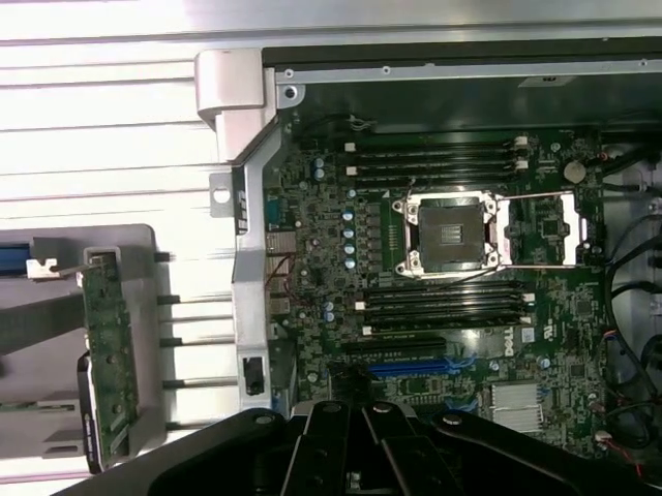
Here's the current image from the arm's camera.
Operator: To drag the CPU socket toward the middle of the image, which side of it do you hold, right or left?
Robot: left
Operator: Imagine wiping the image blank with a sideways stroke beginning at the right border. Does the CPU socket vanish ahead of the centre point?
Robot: yes
